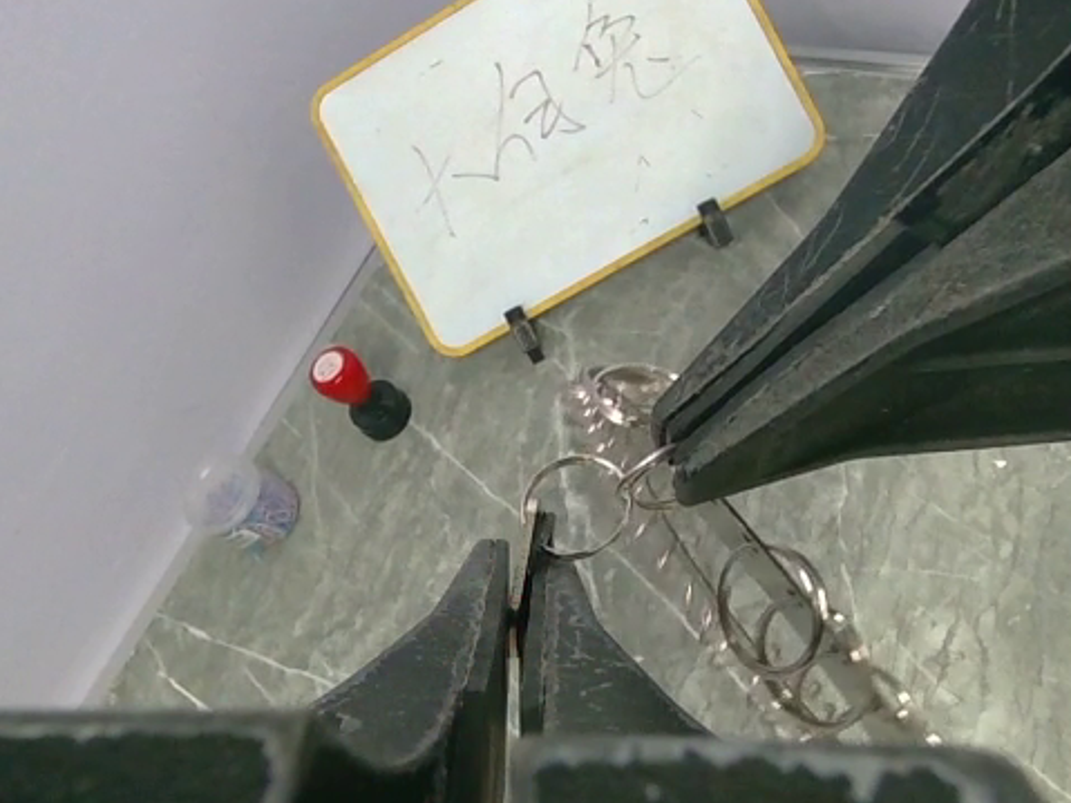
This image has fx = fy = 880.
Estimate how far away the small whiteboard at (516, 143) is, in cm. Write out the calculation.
Real size ≈ 29.9 cm
Opposite edges: (369, 226), (762, 7)
Size in the image = √((762 - 369)² + (226 - 7)²) = 450 px
Depth = focal length × real size / size in the image = 880 × 29.9 / 450 = 58.5 cm
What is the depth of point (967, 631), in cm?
43.8
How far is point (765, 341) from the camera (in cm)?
12.1
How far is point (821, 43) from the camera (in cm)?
68.2
